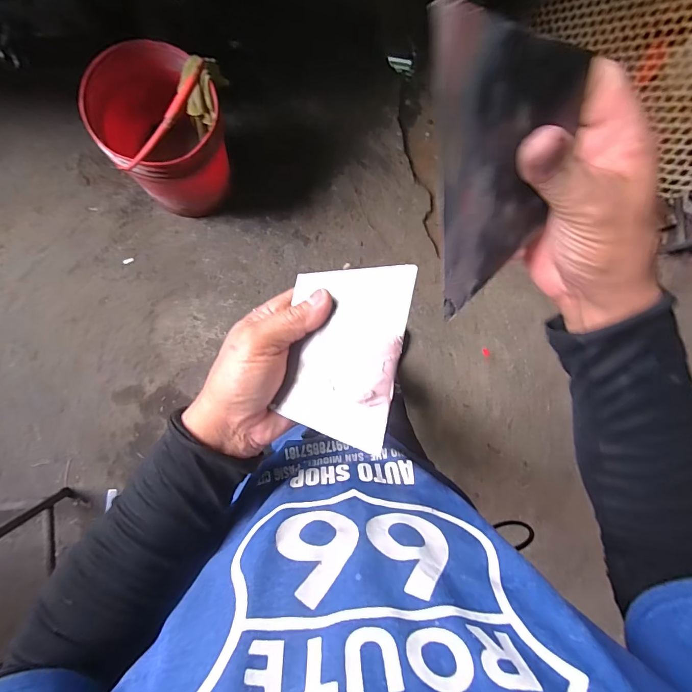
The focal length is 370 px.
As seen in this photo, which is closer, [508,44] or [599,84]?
[508,44]

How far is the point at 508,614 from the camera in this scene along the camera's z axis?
0.19 metres

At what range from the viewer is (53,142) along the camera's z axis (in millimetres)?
1216

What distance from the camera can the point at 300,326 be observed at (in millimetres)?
250

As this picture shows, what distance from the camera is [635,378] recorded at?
0.23m

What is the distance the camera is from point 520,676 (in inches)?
6.07

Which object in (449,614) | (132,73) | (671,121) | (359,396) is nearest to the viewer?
(449,614)

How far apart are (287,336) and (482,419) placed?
128.4 cm

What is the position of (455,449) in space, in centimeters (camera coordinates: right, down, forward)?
(39.3, 37.3, 134.5)

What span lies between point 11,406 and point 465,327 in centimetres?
151.2

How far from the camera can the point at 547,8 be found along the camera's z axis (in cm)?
136.9

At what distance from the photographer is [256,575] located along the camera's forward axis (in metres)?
0.20

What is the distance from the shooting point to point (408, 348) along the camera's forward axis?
4.413 feet

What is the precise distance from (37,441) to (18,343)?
312 millimetres

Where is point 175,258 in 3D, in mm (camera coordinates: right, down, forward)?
(-565, -289, 1242)

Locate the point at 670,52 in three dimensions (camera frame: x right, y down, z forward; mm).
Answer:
(954, -864, 1101)

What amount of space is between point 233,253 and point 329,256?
0.33 meters

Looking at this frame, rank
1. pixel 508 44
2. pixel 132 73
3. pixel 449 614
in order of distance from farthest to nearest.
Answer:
1. pixel 132 73
2. pixel 449 614
3. pixel 508 44

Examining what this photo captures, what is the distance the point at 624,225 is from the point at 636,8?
1.55 m

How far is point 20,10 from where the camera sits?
32.89 inches

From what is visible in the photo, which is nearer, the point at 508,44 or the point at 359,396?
the point at 508,44

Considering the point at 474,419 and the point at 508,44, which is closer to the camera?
the point at 508,44

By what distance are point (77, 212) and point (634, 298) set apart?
4.989ft
